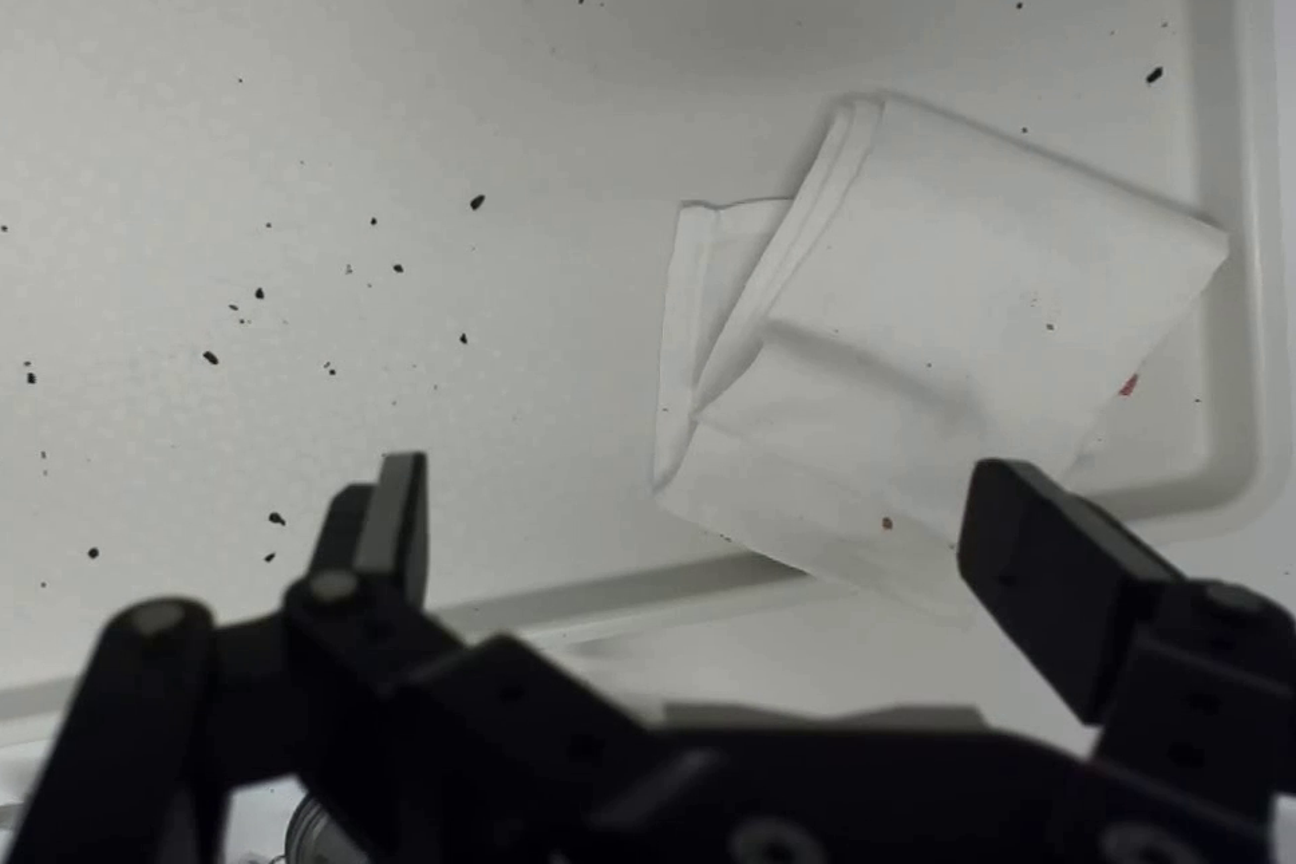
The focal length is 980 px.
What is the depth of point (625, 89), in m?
0.392
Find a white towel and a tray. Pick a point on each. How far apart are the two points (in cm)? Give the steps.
White towel: at (919, 312), depth ≈ 39.5 cm
Tray: at (295, 138), depth ≈ 39.8 cm
Difference across the image ≈ 26.1 cm
Depth difference = 39.8 − 39.5 = 0.3 cm
Distance = √(difference across the image² + depth difference²) = √(26.1² + 0.3²) = 26.1 cm
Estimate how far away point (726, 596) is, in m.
0.429
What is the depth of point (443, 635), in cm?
10.7
